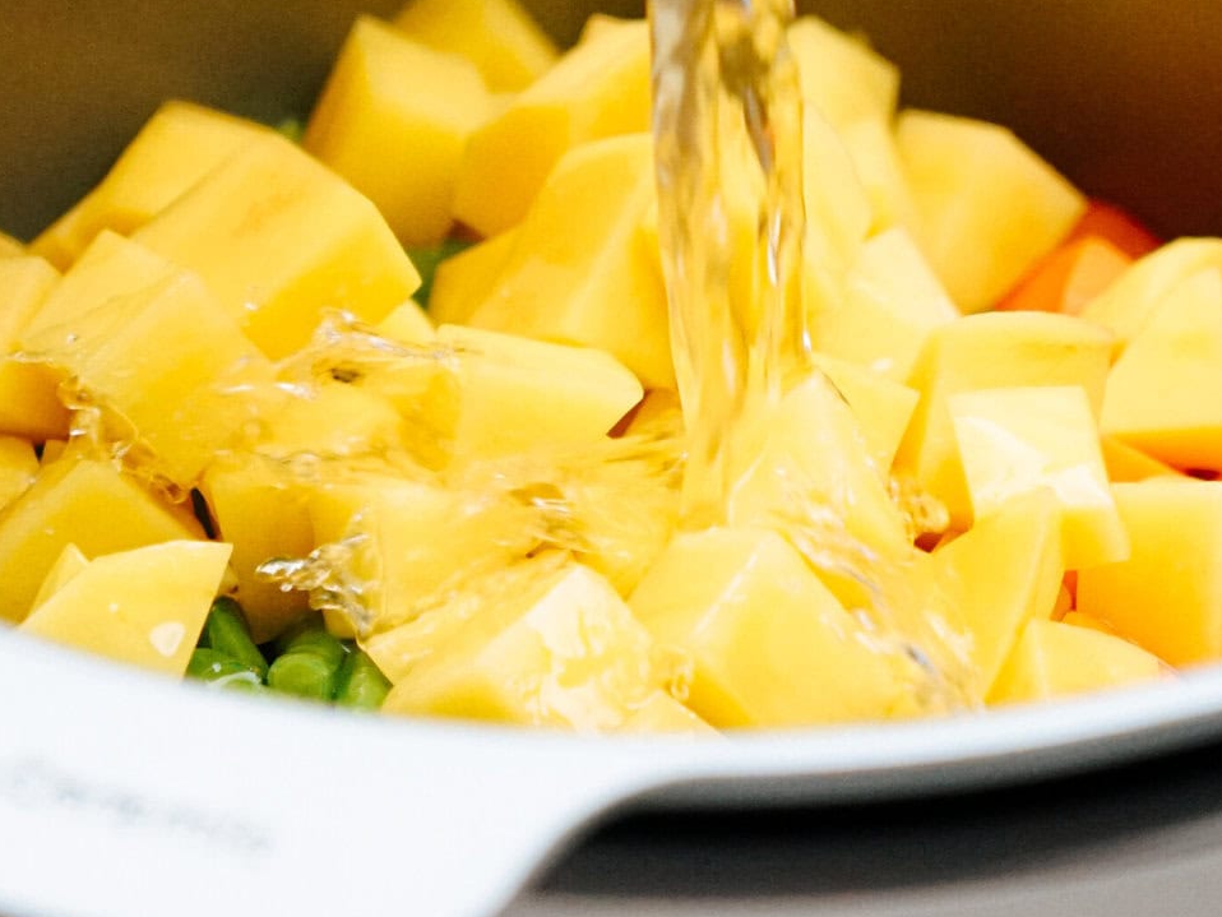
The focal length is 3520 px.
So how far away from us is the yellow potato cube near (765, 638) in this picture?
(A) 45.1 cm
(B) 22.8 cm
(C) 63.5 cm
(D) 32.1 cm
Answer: D
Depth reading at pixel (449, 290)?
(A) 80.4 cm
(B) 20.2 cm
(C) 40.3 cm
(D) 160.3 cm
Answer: C
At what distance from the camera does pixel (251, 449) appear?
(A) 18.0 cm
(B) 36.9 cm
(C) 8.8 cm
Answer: B
